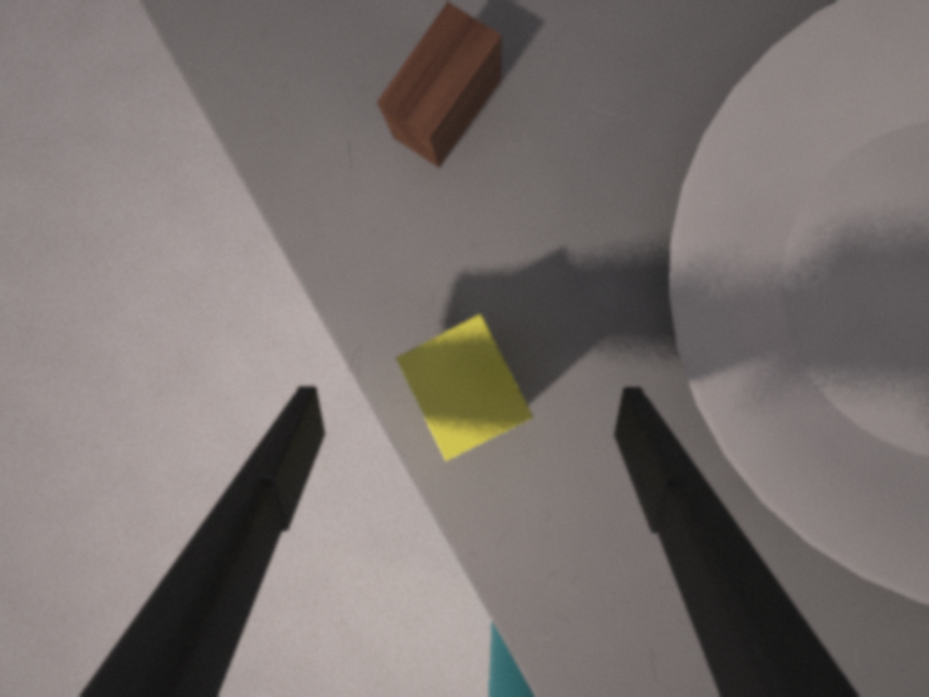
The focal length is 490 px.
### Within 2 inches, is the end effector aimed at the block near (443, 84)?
No

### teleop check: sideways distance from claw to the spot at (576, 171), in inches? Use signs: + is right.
1.7

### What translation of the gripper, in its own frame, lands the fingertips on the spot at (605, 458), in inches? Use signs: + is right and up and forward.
(2.1, -1.9, 1.3)

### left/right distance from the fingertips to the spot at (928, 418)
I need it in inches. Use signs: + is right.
6.7

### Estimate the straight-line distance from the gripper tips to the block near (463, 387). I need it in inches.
0.5

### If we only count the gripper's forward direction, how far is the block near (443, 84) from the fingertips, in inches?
3.5

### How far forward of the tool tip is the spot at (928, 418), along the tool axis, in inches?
1.3

